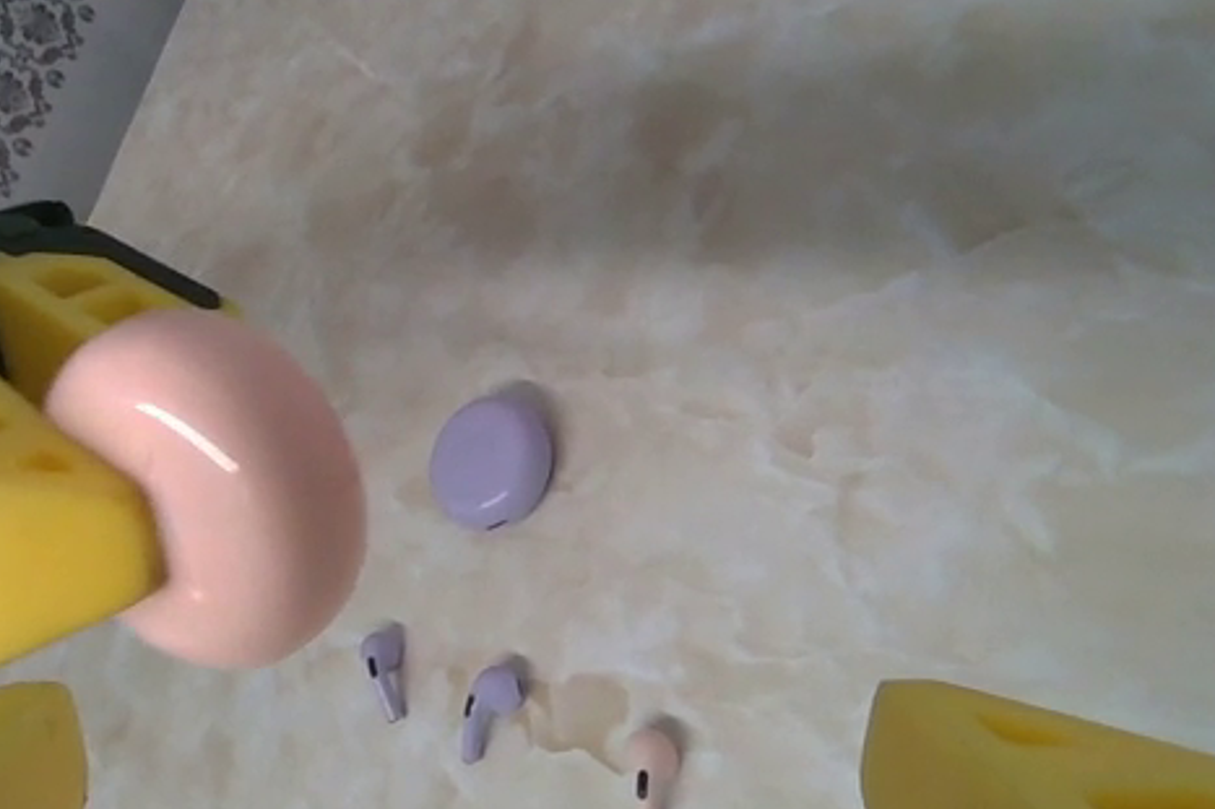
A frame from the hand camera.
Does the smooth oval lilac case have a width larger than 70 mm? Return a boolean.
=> False
